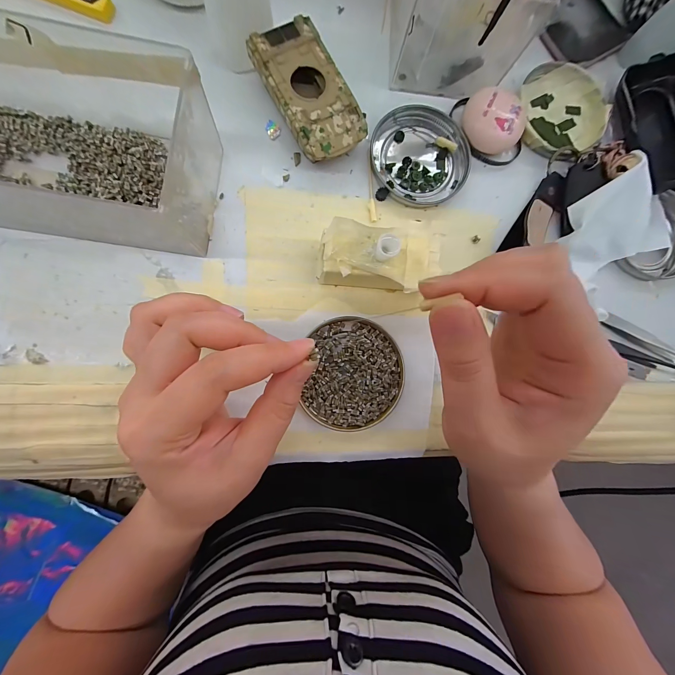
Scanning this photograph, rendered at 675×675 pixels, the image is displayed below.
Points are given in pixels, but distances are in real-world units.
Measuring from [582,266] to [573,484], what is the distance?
619 millimetres

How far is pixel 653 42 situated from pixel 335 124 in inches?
10.97

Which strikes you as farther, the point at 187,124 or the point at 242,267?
the point at 242,267

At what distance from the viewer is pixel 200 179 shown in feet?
0.70

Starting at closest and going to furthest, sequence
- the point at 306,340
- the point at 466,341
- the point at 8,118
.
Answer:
the point at 466,341 < the point at 306,340 < the point at 8,118

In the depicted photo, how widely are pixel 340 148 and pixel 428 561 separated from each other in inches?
14.37

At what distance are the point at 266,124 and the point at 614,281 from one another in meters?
0.32

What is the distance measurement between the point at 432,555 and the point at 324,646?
16.7 cm

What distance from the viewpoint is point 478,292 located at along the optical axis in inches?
4.18

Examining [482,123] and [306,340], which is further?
[482,123]

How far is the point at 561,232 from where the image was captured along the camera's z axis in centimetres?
24.2

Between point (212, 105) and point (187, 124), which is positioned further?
point (212, 105)

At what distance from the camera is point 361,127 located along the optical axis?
21.3cm

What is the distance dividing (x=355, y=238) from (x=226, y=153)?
124 millimetres

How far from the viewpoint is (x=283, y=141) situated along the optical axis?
22.8 centimetres

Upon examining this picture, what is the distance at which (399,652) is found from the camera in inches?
6.49

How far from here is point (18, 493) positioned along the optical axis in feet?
1.39

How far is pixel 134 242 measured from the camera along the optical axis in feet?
0.67

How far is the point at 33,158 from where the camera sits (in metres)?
0.20

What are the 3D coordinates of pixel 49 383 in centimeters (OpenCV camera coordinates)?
(-19.2, 3.1, 19.6)

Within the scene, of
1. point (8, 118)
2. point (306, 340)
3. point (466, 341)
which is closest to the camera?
point (466, 341)

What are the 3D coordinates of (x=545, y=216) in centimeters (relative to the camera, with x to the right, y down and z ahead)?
(16.8, -9.8, 23.8)

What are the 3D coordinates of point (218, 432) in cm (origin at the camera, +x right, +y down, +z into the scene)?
(-5.7, 4.5, 14.1)
